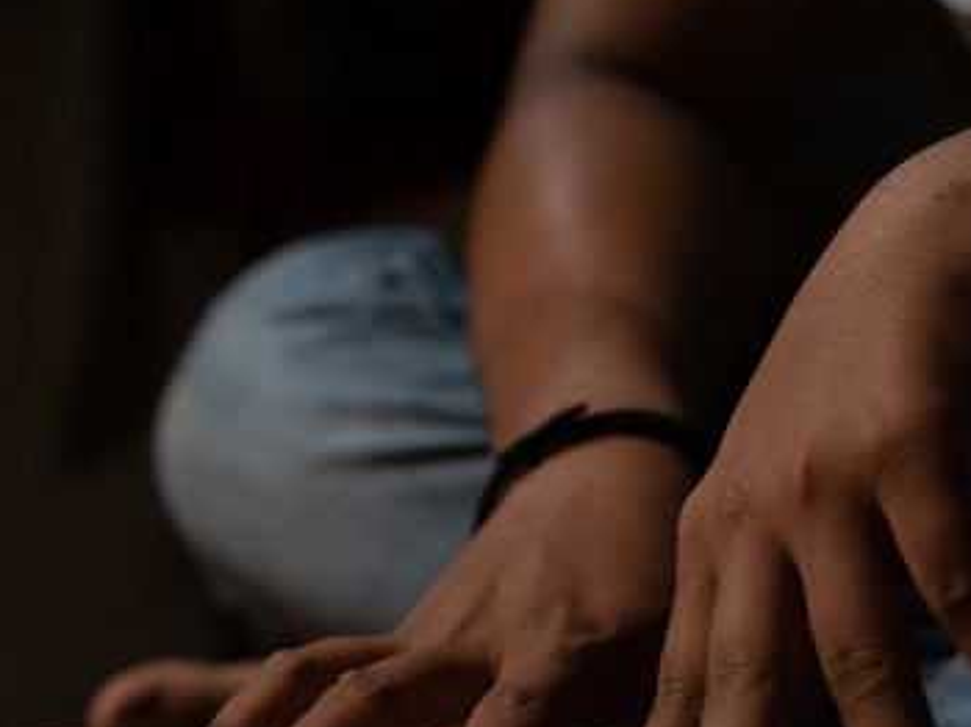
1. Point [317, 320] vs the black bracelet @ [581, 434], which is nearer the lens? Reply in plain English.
I'd say the black bracelet @ [581, 434].
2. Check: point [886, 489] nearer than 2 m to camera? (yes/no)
yes
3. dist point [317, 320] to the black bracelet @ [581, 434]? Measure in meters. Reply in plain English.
About 0.32 m, straight-line.
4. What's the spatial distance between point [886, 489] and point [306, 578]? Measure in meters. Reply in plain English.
About 0.47 m, straight-line.
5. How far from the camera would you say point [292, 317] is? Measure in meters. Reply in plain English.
Around 1.43 m.
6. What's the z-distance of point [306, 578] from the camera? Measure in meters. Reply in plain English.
1.36 m from the camera.
